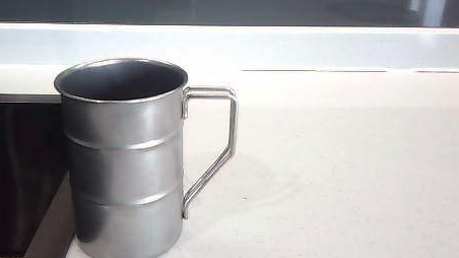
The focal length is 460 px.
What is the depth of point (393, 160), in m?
0.392
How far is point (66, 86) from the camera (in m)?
0.269
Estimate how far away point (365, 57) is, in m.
0.600
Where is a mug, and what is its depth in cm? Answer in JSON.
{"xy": [123, 105], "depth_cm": 23.2}
